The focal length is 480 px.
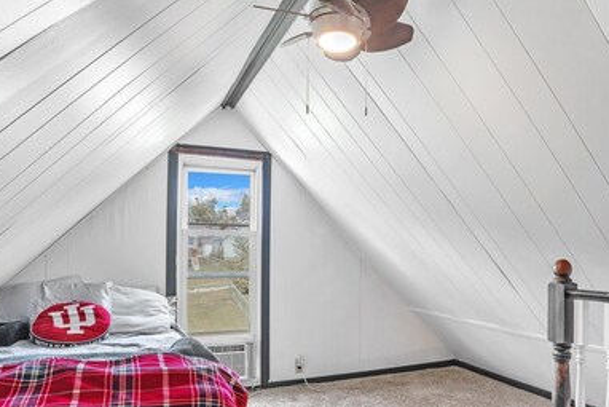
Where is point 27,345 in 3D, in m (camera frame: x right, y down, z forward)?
(-1.46, 0.78, 2.77)

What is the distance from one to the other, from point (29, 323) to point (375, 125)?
225 cm

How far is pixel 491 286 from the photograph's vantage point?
2922 mm

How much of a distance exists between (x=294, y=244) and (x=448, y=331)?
5.17ft

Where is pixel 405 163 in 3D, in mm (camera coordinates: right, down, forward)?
(577, -220, 2687)

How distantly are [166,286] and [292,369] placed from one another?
1240mm

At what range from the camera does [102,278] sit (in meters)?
3.80

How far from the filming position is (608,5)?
51.7 inches

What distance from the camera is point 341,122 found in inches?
115

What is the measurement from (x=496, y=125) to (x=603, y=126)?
0.45 m

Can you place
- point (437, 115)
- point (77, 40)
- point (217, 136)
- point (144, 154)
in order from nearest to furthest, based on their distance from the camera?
point (77, 40)
point (437, 115)
point (144, 154)
point (217, 136)

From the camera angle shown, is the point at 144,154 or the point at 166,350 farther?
the point at 144,154

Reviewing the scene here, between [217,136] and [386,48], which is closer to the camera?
[386,48]

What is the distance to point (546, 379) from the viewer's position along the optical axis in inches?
127

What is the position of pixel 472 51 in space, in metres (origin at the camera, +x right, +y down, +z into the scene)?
(0.64, -0.57, 1.80)

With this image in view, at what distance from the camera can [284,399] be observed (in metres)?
3.63

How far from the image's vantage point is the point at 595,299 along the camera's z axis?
1.56 meters

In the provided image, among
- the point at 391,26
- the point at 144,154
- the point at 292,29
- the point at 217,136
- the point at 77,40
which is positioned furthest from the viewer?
the point at 217,136

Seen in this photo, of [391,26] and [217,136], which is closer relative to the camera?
[391,26]

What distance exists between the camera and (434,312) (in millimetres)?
4012

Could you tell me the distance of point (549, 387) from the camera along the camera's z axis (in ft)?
10.8

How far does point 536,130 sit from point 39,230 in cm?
265

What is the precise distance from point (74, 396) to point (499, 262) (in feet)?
7.06
